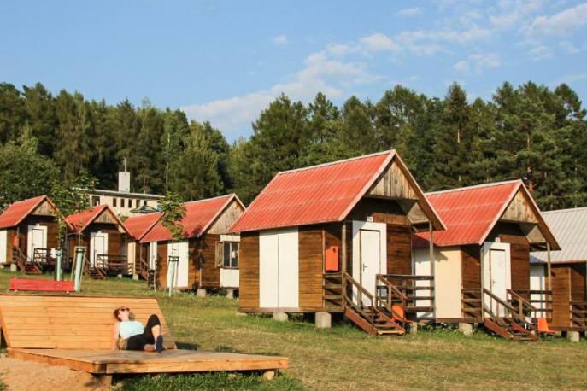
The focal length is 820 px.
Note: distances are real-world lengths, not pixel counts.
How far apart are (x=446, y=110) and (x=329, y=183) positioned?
44.8 m

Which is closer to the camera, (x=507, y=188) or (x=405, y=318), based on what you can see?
(x=405, y=318)

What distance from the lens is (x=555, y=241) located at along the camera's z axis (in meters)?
32.2

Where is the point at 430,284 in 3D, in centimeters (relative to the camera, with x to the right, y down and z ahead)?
(499, 326, 3029)

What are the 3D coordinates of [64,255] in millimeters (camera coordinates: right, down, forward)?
(-14794, 3889, 52913)

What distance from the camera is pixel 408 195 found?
27761mm

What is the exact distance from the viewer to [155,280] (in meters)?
42.1

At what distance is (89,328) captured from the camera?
13.7 metres

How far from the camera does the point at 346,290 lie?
2613 cm

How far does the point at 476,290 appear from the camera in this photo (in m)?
30.0

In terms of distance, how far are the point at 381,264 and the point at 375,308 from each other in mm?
2497

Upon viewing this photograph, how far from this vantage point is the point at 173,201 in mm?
41837

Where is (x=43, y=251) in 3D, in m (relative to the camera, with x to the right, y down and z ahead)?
(-15.68, 3.50, 51.26)

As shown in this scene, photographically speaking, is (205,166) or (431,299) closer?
(431,299)

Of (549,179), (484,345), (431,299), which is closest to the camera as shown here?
(484,345)

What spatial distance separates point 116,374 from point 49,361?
138 cm

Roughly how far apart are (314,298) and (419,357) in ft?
25.0

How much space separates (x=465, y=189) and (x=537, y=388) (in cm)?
1896

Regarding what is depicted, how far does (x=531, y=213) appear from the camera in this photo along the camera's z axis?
31.3 meters

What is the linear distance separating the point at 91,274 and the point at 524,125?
122 feet

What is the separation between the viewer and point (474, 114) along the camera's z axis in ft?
230

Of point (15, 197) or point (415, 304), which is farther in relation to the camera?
point (15, 197)

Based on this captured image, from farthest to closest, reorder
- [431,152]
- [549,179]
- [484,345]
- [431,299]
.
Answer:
[431,152], [549,179], [431,299], [484,345]
